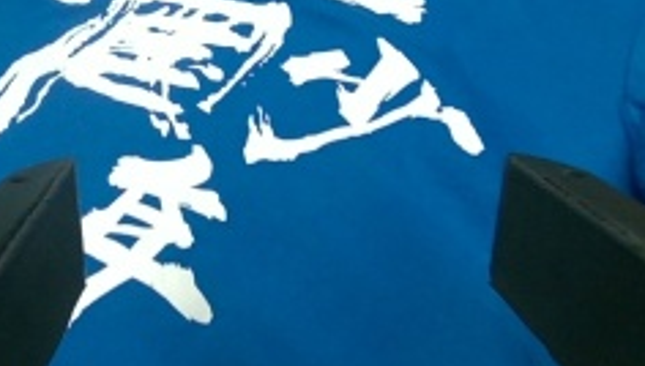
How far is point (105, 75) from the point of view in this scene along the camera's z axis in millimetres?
191

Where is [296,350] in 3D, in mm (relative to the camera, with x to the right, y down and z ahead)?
(-7, 44, 160)

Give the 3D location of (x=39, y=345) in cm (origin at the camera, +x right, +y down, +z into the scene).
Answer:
(-3.8, 2.2, 7.8)

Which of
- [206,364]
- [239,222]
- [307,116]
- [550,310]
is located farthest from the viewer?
[307,116]

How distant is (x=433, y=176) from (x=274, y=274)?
60 mm

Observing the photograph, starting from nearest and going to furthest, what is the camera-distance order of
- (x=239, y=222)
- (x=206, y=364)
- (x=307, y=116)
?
(x=206, y=364) → (x=239, y=222) → (x=307, y=116)

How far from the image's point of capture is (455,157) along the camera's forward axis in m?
0.197

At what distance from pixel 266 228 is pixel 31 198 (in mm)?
101

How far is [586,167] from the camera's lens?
8.07 inches

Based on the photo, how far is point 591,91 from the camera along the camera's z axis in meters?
0.220

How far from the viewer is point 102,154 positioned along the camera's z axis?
0.177 metres

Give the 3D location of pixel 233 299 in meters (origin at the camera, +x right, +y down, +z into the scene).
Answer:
(-0.025, 0.032, 0.164)

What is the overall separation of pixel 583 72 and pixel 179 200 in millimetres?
150

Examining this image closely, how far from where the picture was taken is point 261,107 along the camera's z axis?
0.641 ft

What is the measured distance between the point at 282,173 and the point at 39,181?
0.106 meters

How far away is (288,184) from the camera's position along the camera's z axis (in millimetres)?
184

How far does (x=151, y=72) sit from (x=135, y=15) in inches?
1.07

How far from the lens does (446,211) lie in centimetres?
18.8

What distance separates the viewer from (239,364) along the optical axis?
156mm

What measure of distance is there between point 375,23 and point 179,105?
0.079 metres

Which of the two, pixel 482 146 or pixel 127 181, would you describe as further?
pixel 482 146

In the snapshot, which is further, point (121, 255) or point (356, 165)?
point (356, 165)
